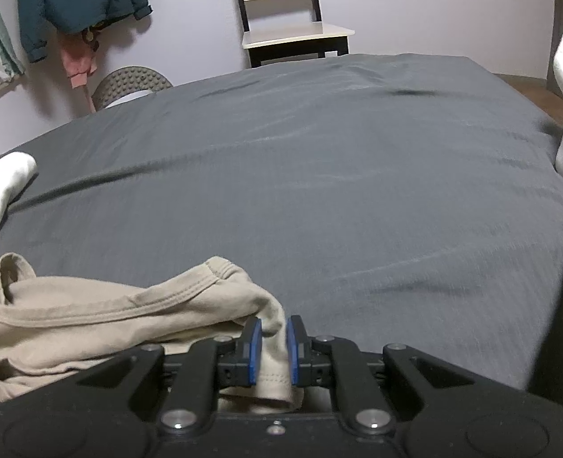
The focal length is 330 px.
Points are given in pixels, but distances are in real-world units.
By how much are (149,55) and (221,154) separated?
1476mm

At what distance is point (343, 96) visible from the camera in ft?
1.355

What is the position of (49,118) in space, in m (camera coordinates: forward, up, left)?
(1.262, 0.557, 1.122)

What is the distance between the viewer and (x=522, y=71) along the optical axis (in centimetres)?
155.5

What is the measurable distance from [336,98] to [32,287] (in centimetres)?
39.4

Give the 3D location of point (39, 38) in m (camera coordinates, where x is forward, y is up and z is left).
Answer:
(0.833, 0.726, 0.889)

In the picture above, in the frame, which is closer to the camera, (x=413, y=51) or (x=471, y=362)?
(x=471, y=362)

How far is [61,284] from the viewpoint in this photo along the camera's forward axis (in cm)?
16.0

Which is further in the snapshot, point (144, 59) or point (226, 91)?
point (144, 59)

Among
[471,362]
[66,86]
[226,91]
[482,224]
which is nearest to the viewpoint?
[471,362]

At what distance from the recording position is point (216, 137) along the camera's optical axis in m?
0.369

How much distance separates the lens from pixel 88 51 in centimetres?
114.6

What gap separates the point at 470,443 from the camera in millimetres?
41

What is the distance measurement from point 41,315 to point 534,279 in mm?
308

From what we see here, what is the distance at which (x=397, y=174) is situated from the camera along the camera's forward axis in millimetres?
283

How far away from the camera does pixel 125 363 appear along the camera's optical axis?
75 millimetres

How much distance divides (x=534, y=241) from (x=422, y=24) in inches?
67.05

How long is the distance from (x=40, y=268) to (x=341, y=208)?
0.283 meters

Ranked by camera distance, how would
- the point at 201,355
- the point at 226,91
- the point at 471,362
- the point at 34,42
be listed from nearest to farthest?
the point at 201,355, the point at 471,362, the point at 226,91, the point at 34,42

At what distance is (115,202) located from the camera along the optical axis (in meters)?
0.308

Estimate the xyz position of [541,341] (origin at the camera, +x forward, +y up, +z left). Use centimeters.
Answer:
(15.0, -6.7, -16.2)

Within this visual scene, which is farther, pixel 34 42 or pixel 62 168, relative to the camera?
pixel 34 42
